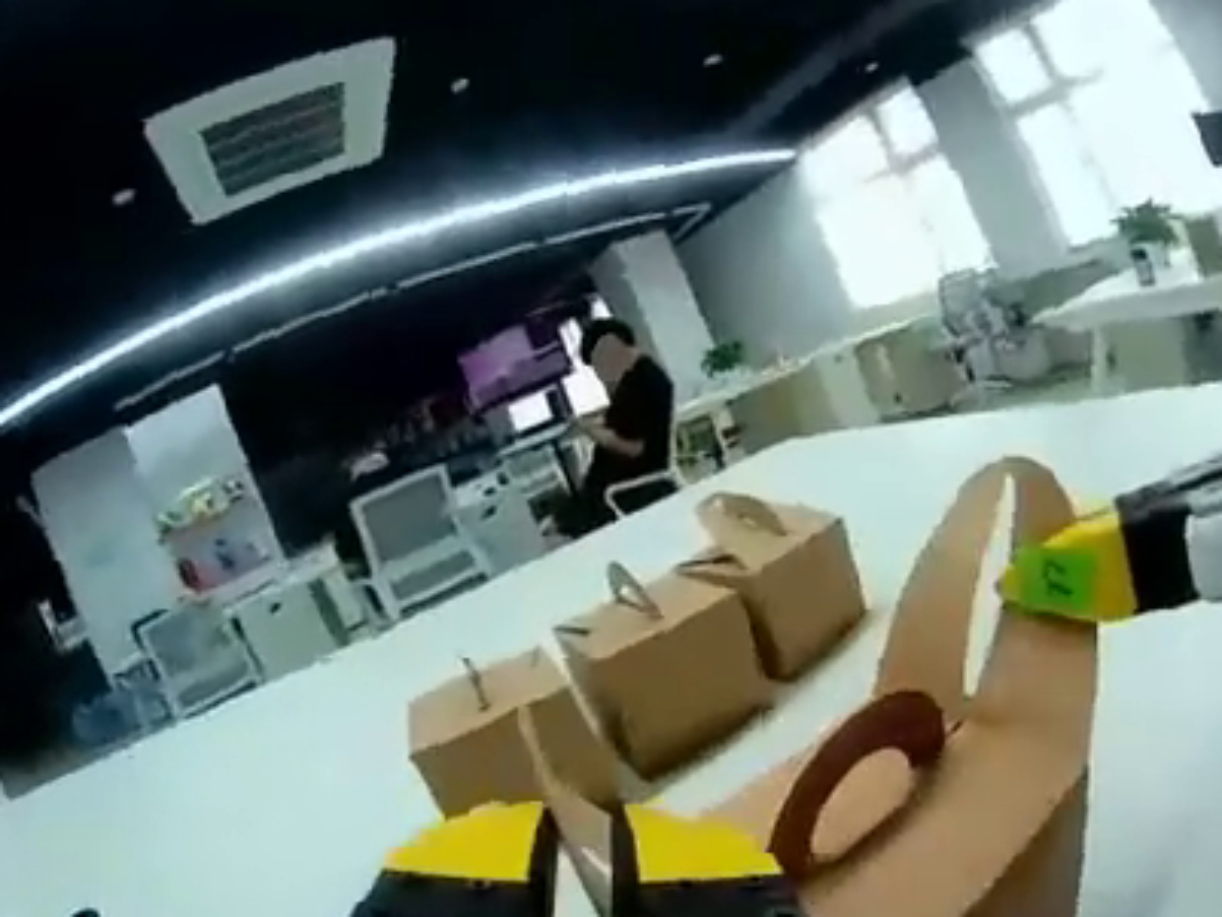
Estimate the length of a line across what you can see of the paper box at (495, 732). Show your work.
Physical size: about 10.2 cm
Opposite edges: (409, 739), (592, 725)
Size in pixels = sqrt((592 - 409)^2 + (739 - 725)^2) = 184 px
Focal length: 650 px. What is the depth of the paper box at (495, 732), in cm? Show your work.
Depth = focal length * physical size / size in pixels = 650 * 10.2 / 184 = 36.0 cm
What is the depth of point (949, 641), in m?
0.187
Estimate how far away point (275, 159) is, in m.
2.161
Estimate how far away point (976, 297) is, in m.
3.685
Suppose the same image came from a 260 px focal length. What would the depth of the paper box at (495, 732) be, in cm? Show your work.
Depth = focal length * physical size / size in pixels = 260 * 10.2 / 184 = 14.4 cm
